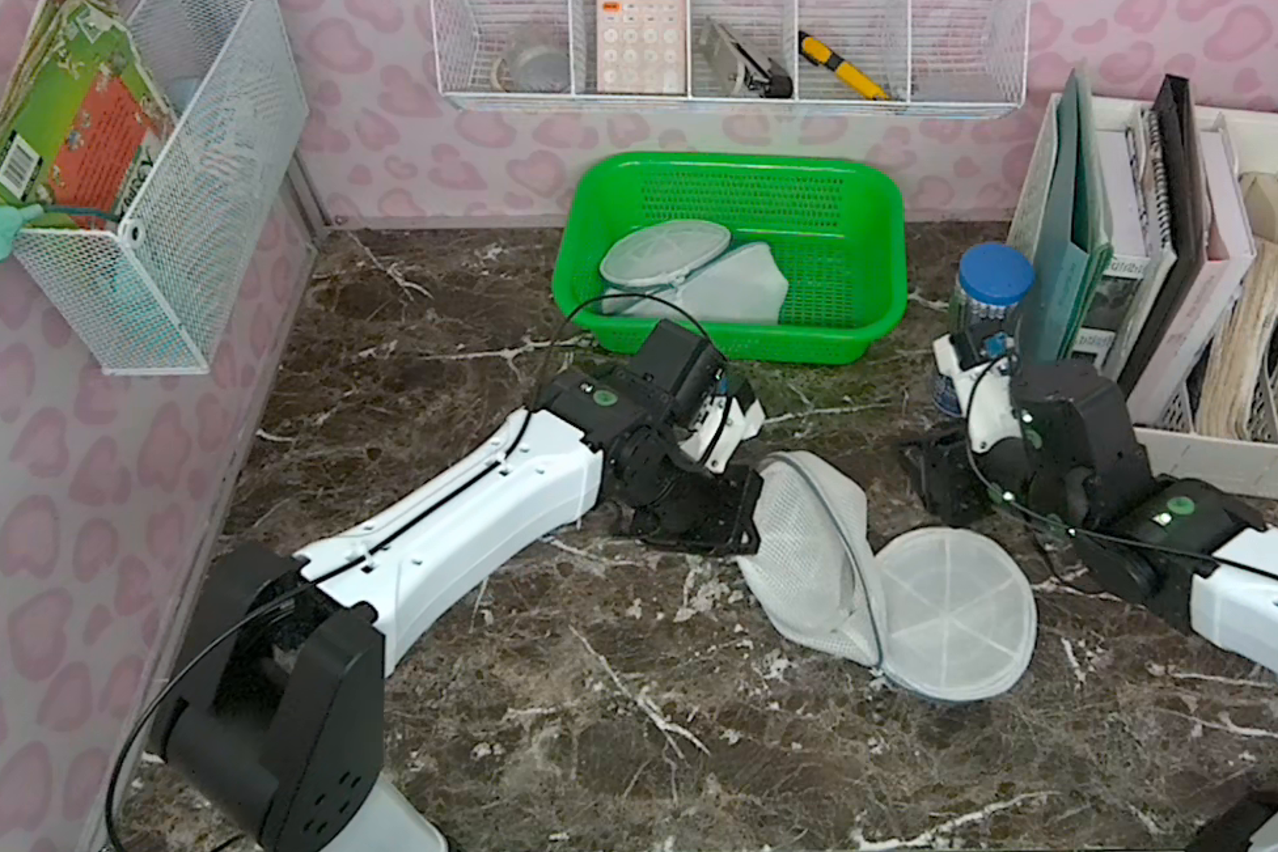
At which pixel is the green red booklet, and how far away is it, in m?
(80, 123), 0.748 m
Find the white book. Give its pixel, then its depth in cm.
(1223, 193), 89.0 cm
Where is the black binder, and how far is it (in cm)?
(1177, 132), 86.5 cm
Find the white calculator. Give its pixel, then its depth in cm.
(642, 50), 96.4 cm
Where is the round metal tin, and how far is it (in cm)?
(540, 67), 94.6 cm
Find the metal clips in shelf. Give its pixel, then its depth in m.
(739, 70), 0.909 m
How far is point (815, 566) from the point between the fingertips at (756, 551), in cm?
6.5
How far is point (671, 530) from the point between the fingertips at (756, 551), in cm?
11.5
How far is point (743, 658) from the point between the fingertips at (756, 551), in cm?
12.6
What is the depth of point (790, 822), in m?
0.799
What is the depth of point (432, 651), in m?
0.892
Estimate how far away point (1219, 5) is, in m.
1.049
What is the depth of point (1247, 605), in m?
0.534
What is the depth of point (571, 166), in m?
1.200
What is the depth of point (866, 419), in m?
1.046
